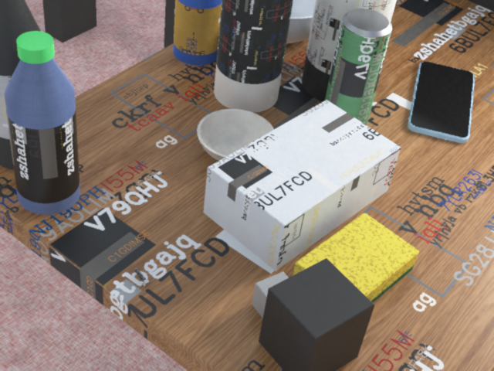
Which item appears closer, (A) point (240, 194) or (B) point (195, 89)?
(A) point (240, 194)

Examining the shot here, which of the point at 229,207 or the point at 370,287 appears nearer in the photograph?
the point at 370,287

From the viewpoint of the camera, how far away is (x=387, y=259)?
72.6 cm

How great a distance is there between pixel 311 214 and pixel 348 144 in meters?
0.102

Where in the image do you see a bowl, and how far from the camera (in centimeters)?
[230, 131], 87.1 centimeters

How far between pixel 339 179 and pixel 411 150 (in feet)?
0.577

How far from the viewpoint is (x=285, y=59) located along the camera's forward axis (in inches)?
39.35

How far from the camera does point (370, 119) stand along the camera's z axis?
0.925 meters

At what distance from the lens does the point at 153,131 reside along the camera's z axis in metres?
0.868

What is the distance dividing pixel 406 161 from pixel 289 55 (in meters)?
0.228

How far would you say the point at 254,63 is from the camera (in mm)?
865

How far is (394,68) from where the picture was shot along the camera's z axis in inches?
39.75

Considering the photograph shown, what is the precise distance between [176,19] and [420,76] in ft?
1.015

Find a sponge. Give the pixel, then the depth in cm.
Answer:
[365, 256], 72.6 cm

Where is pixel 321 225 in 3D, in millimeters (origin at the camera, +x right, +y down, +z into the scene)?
(71, 38, 755)

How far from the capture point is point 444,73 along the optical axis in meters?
0.997

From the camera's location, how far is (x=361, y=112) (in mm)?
879

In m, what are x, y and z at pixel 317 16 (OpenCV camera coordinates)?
(0.079, -0.189, 0.889)

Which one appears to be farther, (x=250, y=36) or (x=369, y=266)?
(x=250, y=36)
